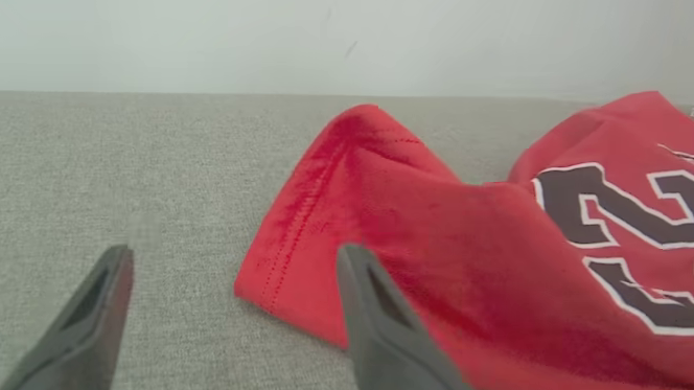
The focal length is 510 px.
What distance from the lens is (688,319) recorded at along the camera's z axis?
0.20 m

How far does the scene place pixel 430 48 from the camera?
0.63m

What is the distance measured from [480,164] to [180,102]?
0.700 ft

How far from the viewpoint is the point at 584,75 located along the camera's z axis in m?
0.74

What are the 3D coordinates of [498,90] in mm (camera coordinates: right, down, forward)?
(182, -128, 700)

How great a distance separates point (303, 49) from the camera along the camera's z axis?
56.7 centimetres

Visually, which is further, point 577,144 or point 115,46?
point 115,46

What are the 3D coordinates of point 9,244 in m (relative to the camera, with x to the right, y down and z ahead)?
(-0.150, 0.021, 0.199)

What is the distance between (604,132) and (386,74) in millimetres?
375

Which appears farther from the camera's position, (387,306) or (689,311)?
(689,311)

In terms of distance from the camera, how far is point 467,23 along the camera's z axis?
0.63 meters

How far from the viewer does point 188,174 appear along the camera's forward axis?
0.27 m

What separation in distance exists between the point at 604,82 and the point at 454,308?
2.154ft

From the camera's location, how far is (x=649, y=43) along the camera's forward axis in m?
0.76

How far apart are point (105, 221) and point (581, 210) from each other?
215 millimetres

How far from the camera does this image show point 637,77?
2.560ft

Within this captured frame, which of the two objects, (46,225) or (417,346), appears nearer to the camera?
(417,346)

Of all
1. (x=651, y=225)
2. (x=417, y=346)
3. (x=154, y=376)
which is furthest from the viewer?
(x=651, y=225)

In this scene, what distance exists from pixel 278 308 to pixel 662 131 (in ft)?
0.77

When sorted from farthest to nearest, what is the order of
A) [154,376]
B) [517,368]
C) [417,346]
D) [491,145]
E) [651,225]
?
[491,145] → [651,225] → [517,368] → [154,376] → [417,346]

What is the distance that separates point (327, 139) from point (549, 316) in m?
0.11

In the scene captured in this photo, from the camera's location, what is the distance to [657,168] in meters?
0.27

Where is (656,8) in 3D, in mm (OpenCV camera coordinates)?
(374, -227, 730)
